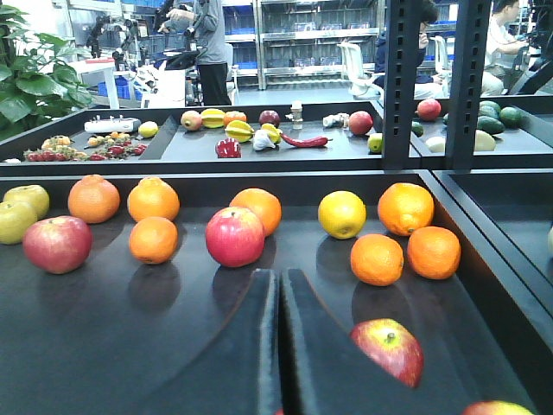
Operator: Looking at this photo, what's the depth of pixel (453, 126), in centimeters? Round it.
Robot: 86 cm
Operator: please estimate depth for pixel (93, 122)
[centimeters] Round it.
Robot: 152 cm
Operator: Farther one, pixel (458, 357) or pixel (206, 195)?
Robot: pixel (206, 195)
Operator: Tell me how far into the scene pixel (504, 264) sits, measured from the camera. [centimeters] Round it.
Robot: 54 cm
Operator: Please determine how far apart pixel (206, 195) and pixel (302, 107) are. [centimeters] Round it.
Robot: 83 cm
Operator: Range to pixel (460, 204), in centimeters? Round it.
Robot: 72 cm
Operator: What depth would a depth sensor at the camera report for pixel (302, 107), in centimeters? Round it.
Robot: 163 cm
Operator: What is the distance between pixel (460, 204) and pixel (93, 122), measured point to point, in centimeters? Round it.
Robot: 127 cm
